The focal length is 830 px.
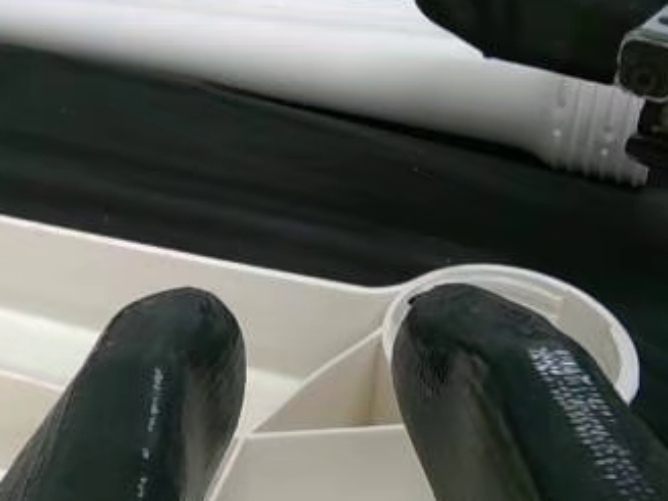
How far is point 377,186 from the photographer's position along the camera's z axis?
0.32 meters

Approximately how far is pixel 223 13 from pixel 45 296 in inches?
7.86

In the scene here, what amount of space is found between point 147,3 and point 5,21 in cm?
8.4

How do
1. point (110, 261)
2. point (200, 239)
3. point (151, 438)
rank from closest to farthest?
point (151, 438) < point (110, 261) < point (200, 239)

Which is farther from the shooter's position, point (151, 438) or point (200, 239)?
point (200, 239)

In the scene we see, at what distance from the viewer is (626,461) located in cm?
6.4

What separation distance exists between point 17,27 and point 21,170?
0.12 meters

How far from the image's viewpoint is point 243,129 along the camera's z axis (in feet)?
1.14

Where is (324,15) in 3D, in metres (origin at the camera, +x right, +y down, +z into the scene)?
(-0.005, -0.104, 0.361)

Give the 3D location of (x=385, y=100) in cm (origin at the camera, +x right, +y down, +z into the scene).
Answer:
(2.1, -6.5, 36.0)

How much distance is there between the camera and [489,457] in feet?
0.23

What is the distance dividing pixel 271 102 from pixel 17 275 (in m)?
0.19

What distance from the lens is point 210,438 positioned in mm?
81

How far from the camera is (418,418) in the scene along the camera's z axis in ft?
0.31

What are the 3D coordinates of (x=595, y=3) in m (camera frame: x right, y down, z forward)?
(0.059, -0.056, 0.193)

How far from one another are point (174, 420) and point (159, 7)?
0.34 meters

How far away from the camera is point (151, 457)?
0.207 ft

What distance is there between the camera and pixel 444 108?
13.69 inches

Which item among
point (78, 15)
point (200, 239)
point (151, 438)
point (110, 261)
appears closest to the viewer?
point (151, 438)

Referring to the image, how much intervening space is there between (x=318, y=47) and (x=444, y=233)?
0.12 meters

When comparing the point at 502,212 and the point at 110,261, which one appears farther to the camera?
the point at 502,212

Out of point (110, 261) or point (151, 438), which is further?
point (110, 261)

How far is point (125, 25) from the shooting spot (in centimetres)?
38.5
